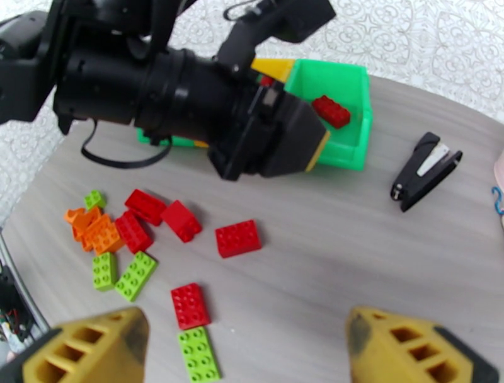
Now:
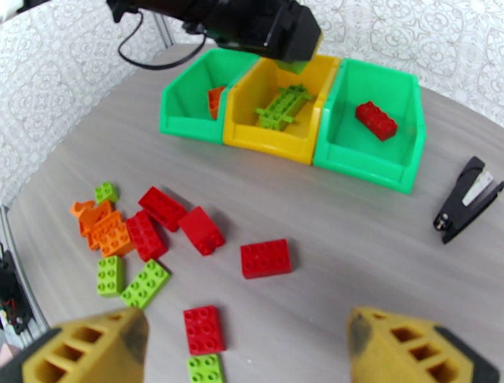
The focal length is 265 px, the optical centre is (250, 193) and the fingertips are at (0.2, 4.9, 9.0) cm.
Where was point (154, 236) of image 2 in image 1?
[141, 231]
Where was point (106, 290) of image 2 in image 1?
[102, 283]
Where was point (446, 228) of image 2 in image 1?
[403, 197]
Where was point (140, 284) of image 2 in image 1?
[131, 274]
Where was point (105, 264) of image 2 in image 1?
[99, 261]
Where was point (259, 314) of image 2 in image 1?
[237, 287]
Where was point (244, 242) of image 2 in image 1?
[217, 226]
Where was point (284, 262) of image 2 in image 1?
[254, 240]
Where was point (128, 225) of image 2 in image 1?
[117, 224]
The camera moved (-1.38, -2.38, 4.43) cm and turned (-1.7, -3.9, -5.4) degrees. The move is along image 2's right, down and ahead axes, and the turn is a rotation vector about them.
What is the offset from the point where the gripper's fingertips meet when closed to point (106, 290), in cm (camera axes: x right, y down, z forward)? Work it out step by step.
Match in image 1: (102, 283)
Lens distortion: too large to triangulate
Depth by eye ≈ 26.1 cm
Right of the camera ≈ -17.0 cm
Down from the camera ≈ 11.5 cm
Offset = (right, down, depth) - fingertips = (-17.0, 11.5, 26.1) - (0.2, 4.9, 9.0) = (-17.2, 6.6, 17.1) cm
Between the fingers? no
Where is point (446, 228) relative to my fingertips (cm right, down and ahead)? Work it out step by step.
Match in image 1: (403, 197)
Lens distortion: too large to triangulate
Depth by eye ≈ 22.8 cm
Right of the camera ≈ 22.2 cm
Down from the camera ≈ 3.9 cm
Offset = (right, down, depth) - fingertips = (22.2, 3.9, 22.8) - (0.2, 4.9, 9.0) = (22.0, -1.0, 13.8) cm
Between the fingers? no
